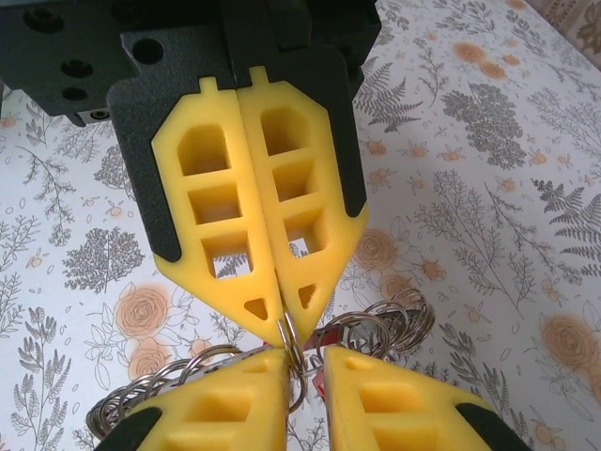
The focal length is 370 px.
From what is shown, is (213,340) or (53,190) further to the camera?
(53,190)

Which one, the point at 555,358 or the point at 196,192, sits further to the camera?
the point at 555,358

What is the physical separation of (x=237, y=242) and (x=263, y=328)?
2.2cm

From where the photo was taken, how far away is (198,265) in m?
0.082

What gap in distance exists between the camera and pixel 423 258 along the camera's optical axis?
32.0 cm

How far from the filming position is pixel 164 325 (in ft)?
0.911

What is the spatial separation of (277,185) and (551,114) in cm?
46.4

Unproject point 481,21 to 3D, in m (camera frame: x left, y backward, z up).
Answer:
(-0.252, -0.513, 0.289)

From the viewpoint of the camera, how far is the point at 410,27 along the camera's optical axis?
493 mm

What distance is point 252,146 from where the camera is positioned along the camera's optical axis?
83mm

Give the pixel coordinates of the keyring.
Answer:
(380, 324)

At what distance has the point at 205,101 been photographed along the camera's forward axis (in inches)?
3.13

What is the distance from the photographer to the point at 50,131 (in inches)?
14.33

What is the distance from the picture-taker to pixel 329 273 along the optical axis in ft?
0.303

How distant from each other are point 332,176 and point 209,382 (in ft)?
0.172

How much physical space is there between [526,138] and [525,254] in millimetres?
149

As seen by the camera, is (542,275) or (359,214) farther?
(542,275)

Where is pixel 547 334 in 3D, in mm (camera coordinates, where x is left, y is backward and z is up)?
(-198, -294, -88)
